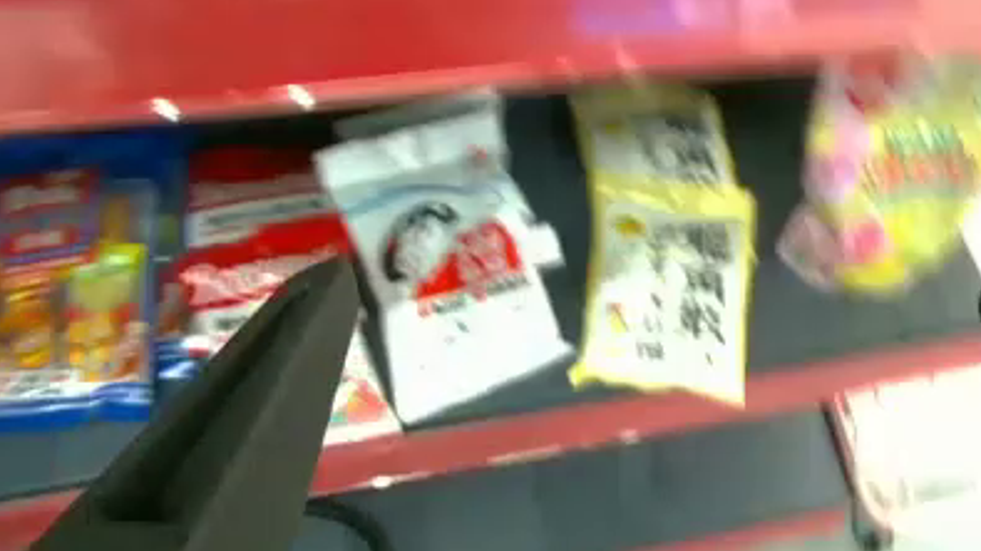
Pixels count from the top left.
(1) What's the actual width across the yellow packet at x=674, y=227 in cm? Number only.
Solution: 12.8
